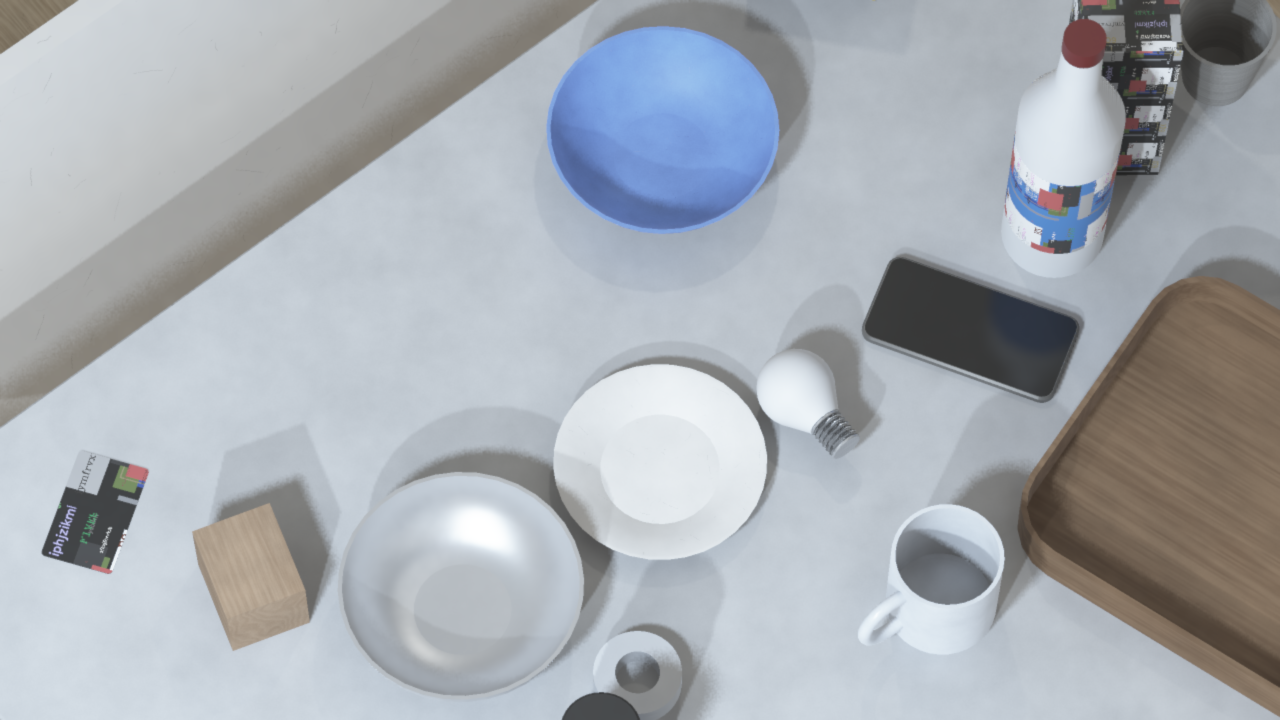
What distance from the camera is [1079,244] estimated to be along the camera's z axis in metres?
3.856

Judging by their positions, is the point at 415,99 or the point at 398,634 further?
the point at 415,99

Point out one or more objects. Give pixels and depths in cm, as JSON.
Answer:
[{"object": "cup", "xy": [1224, 47], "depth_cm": 397.6}]

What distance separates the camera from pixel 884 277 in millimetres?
3890

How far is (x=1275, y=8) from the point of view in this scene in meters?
4.973

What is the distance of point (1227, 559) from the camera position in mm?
3802

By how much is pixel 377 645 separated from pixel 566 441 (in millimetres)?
209

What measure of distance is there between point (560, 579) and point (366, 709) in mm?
166

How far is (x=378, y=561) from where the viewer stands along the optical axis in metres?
3.782

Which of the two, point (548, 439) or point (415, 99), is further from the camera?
point (415, 99)

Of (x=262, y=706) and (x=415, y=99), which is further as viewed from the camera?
(x=415, y=99)

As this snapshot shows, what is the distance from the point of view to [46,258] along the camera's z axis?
156.92 inches

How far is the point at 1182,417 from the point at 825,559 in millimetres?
284

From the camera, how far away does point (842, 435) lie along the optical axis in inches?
149.63

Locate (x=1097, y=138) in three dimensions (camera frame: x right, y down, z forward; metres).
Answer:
(0.322, -0.156, 3.721)

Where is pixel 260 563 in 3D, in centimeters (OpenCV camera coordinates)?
(-26.8, 14.4, 373.5)

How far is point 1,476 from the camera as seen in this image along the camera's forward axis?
12.563ft

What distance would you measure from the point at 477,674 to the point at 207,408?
0.953 feet
